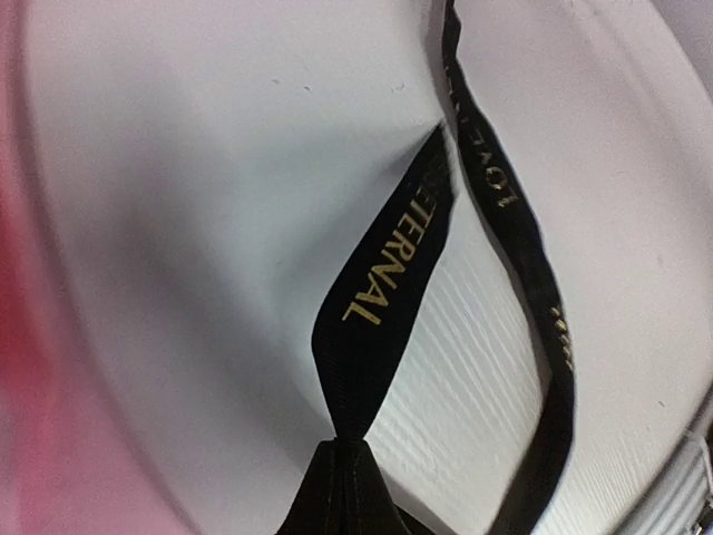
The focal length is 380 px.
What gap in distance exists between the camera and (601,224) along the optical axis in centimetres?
16.8

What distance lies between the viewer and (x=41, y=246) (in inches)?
4.48

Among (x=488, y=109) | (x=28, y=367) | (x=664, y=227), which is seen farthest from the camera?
(x=664, y=227)

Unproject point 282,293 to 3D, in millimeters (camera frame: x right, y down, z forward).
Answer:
(-23, 12, 132)

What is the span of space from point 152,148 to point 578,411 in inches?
8.88

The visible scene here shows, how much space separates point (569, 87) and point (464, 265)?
13.0cm

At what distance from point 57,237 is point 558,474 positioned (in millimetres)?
249

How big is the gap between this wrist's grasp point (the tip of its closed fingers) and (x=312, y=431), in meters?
0.040

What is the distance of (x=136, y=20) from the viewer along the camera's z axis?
5.07 inches

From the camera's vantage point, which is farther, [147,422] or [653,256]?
[653,256]

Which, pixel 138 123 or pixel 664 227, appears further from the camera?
pixel 664 227

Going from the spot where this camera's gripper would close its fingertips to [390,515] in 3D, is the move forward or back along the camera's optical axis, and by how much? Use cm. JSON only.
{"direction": "back", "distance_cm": 3.5}

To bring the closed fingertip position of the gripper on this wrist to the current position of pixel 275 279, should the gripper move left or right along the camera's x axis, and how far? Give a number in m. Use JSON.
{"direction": "left", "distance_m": 0.025}

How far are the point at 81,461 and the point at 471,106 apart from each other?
22.2cm

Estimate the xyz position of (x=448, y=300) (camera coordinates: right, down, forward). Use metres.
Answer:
(0.040, 0.016, 0.145)

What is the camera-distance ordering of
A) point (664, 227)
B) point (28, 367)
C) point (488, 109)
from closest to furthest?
point (28, 367) → point (488, 109) → point (664, 227)

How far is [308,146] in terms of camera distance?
0.457 feet

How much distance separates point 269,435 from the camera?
0.414ft

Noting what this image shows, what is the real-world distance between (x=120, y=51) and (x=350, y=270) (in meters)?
0.135

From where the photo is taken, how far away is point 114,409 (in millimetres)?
115

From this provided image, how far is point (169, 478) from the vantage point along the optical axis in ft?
0.382

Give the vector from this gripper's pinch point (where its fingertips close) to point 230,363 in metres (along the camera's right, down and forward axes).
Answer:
(-0.042, -0.015, 0.033)

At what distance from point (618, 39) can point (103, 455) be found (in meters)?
0.384

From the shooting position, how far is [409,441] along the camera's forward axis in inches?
5.39

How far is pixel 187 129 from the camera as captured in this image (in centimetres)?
13.0

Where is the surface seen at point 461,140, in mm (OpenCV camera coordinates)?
(49, -51, 152)

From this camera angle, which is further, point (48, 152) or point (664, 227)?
point (664, 227)
